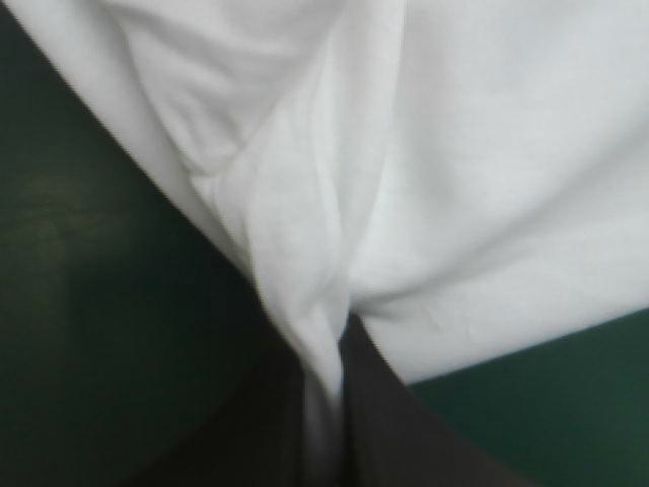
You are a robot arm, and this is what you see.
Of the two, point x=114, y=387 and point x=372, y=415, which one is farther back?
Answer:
point x=114, y=387
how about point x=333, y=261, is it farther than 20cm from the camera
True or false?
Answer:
False.
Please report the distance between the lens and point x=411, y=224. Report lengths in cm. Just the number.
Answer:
11.0
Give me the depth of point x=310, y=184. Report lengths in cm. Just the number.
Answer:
10.4
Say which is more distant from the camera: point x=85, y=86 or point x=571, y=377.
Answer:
point x=571, y=377
